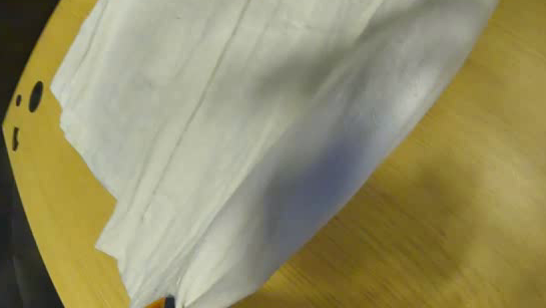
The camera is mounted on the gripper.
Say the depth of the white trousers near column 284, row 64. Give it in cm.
18.3 centimeters
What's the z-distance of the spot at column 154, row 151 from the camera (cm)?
22.1 centimeters
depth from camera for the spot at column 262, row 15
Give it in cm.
19.3 centimeters
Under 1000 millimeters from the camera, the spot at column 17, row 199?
yes
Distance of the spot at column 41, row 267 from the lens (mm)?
505 millimeters
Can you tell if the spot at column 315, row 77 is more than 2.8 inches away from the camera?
yes
